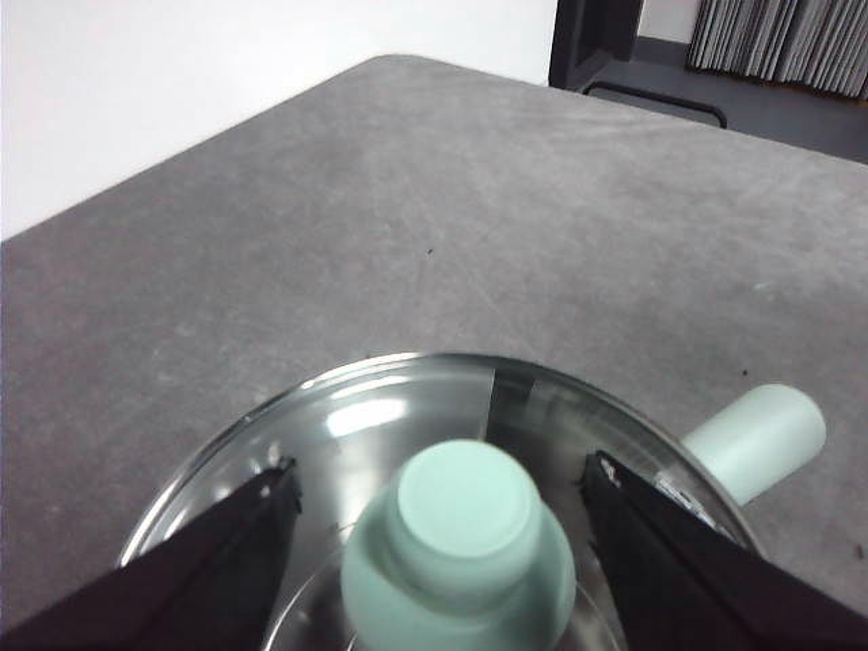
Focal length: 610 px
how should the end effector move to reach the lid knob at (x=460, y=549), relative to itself Right by 0.1 inches, down by 0.2 inches, back by 0.6 inches.
